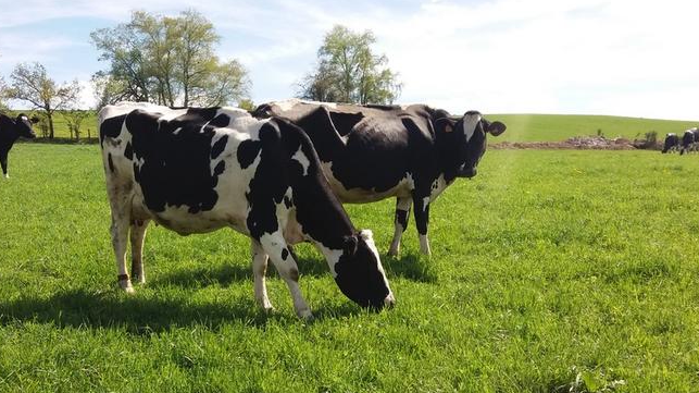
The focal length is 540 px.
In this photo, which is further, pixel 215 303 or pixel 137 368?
pixel 215 303

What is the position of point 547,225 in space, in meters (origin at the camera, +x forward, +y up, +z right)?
(10.44, -0.56, 3.77)

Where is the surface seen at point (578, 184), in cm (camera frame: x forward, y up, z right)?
(1783, 39, 746)

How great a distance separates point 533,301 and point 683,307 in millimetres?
1538

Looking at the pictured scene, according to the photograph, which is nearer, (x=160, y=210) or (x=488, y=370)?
(x=488, y=370)

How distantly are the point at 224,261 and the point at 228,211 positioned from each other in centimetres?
230

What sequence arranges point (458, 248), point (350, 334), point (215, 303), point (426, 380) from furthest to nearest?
point (458, 248), point (215, 303), point (350, 334), point (426, 380)

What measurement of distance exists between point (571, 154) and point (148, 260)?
34883 mm

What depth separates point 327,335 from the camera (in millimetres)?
5157

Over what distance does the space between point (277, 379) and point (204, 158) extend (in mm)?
2915

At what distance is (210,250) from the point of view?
29.3ft

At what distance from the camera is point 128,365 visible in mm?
4482

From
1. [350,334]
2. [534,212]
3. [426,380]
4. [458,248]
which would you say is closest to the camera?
[426,380]

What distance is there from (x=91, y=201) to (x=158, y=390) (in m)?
10.9

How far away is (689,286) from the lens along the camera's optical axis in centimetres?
663

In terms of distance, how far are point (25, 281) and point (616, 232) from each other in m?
9.46

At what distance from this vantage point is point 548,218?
37.3 feet

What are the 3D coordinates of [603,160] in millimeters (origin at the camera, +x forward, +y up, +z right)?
(29377, 1914, 13605)

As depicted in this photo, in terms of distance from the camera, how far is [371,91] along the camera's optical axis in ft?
249

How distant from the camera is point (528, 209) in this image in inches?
500

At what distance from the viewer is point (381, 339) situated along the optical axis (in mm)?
5058

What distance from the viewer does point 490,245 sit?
906 cm

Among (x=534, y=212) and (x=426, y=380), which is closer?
(x=426, y=380)
